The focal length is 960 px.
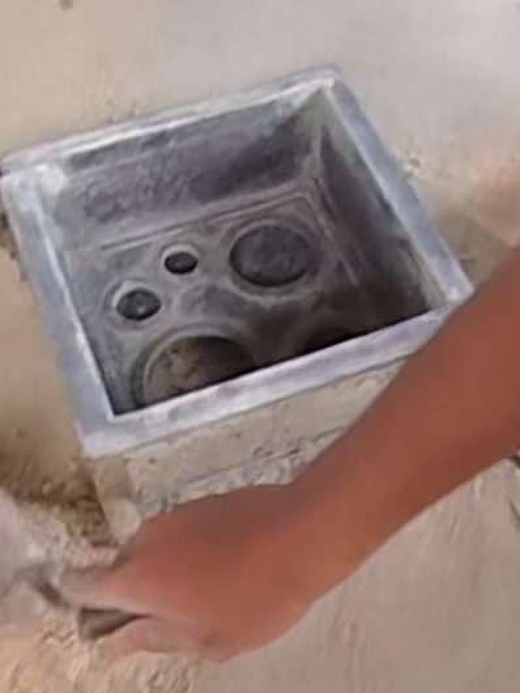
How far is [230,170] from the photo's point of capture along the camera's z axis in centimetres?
69.3

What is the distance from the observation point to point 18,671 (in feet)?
1.740

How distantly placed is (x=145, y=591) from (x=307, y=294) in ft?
0.938

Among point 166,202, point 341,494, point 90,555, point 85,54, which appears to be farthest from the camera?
point 85,54

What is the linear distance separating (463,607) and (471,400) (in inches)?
10.49

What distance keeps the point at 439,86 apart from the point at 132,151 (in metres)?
0.304

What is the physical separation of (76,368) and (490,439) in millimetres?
263

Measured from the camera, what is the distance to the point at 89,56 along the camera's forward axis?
87.9 centimetres

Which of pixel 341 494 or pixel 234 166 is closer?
pixel 341 494

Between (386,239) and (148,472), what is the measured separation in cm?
21.0

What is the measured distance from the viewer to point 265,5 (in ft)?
2.817

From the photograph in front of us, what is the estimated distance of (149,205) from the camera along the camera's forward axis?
2.250 feet

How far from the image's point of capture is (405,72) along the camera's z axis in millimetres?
815

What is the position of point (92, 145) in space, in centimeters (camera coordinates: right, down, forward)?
(-10.7, -12.8, 62.9)

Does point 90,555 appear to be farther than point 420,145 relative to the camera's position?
No

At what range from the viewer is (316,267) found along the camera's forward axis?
0.696 metres

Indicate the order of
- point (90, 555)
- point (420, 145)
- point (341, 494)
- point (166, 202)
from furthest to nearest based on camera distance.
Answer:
point (420, 145)
point (166, 202)
point (90, 555)
point (341, 494)

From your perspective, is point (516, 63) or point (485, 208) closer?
point (485, 208)

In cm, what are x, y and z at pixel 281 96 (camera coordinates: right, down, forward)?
(1.5, -16.8, 65.5)

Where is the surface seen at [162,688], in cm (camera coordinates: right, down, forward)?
(-5.8, 20.2, 56.0)

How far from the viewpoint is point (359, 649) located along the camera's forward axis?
1.880 feet

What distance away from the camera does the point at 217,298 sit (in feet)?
2.213

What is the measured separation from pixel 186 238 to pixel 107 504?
8.05 inches
